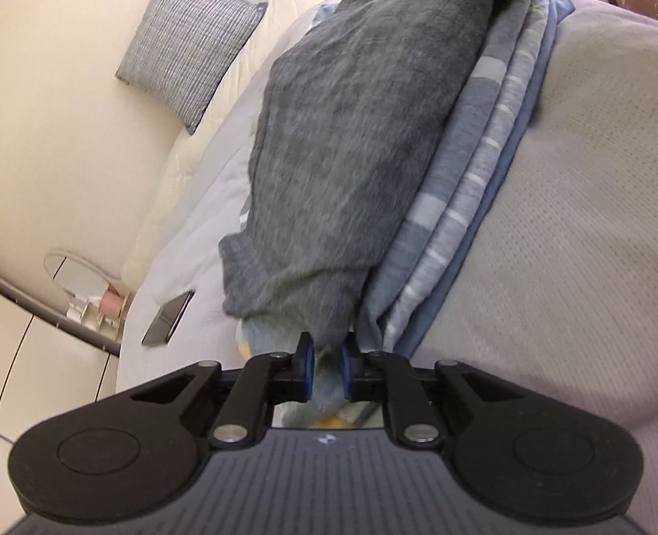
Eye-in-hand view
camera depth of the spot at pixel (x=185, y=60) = 68.5 cm
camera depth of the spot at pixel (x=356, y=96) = 12.9 cm
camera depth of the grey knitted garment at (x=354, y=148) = 12.4 cm
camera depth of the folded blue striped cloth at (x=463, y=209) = 11.3 cm
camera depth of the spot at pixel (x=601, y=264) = 7.0 cm
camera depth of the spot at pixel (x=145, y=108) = 88.6 cm
